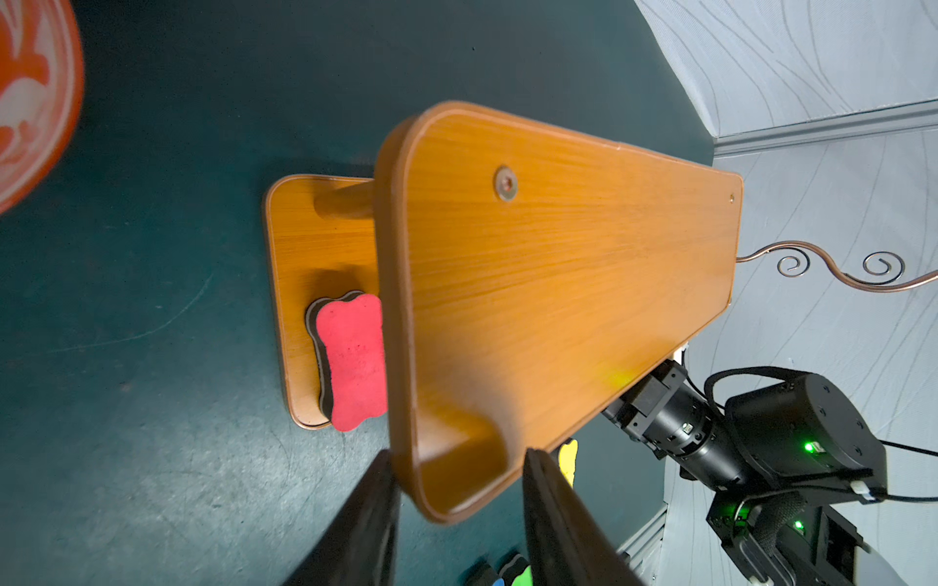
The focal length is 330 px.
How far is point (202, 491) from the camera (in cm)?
16.7
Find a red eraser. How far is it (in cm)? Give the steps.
Location: (350, 336)
Opposite edges: (346, 301), (357, 426)
Apparent span = sqrt((357 - 346)^2 + (426 - 301)^2) = 125 px
True span ≈ 6.8 cm
Depth = focal length * true span / apparent span = 330 * 6.8 / 125 = 18.0 cm
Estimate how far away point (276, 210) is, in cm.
17.2
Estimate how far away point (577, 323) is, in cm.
11.1
